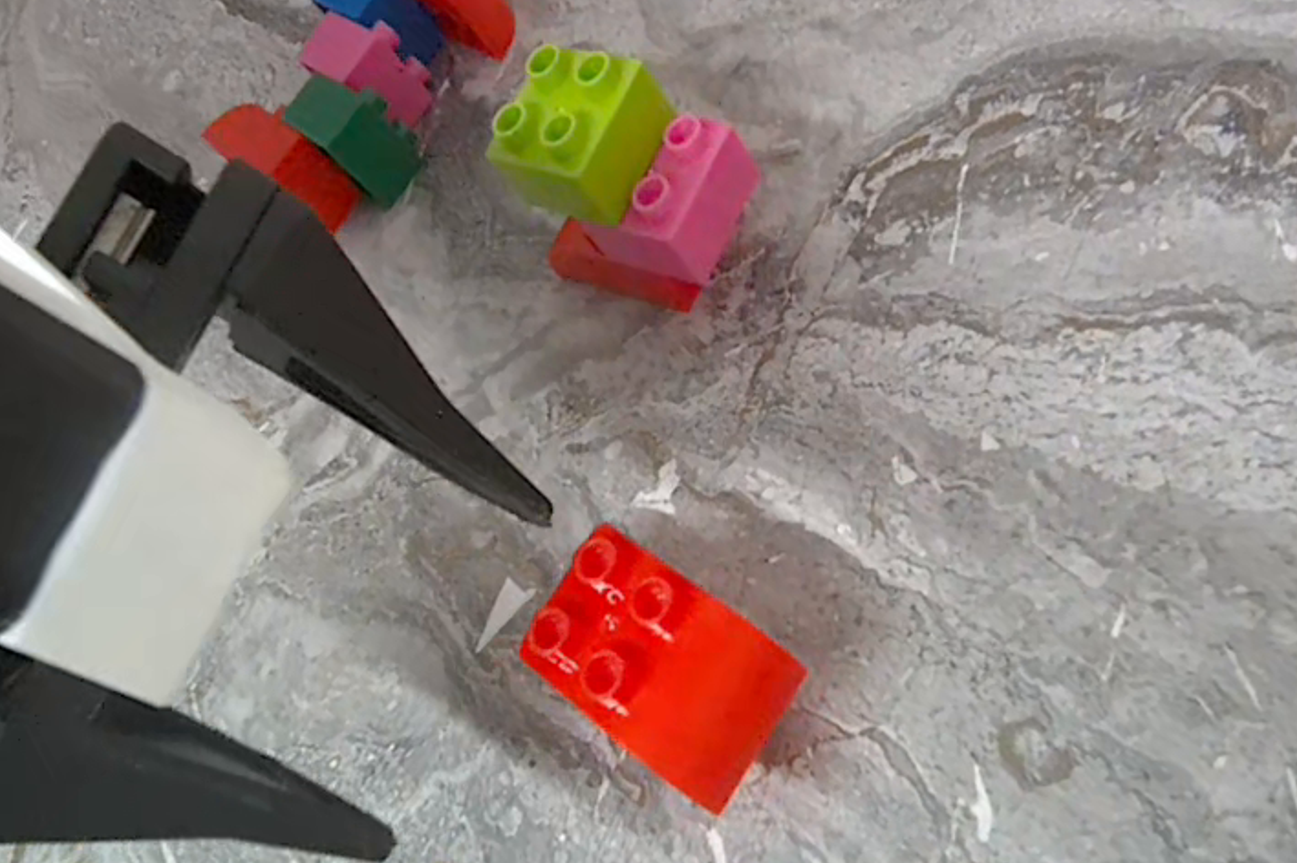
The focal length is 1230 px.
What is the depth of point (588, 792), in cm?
27.7
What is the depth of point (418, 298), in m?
0.379
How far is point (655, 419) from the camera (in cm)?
31.5
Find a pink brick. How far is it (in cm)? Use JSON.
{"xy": [355, 48], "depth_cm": 40.0}
